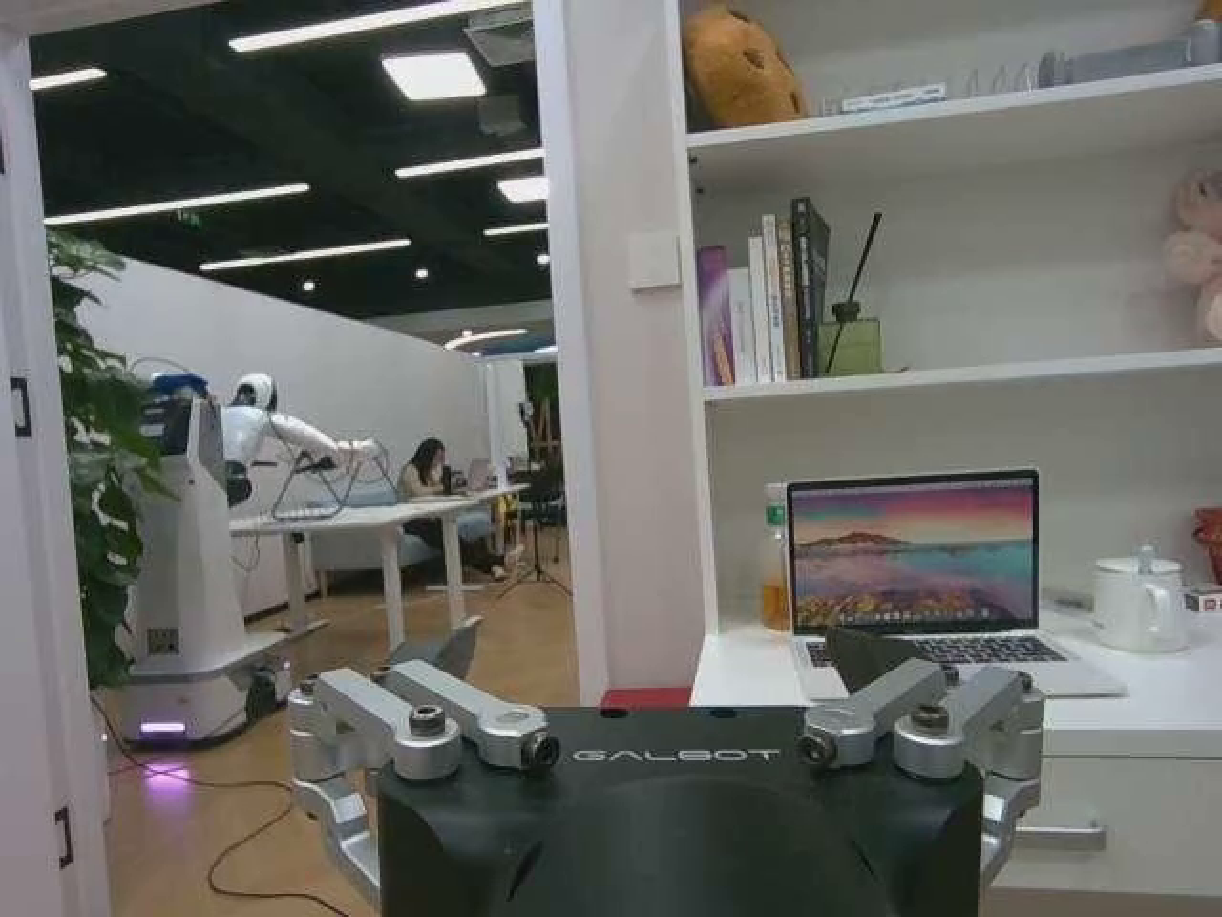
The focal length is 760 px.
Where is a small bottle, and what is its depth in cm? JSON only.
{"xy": [774, 602], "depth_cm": 106.8}
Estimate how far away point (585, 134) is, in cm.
129.4
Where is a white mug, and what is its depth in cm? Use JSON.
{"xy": [1138, 591], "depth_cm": 84.5}
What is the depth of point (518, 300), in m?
6.784
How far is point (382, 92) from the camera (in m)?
5.541
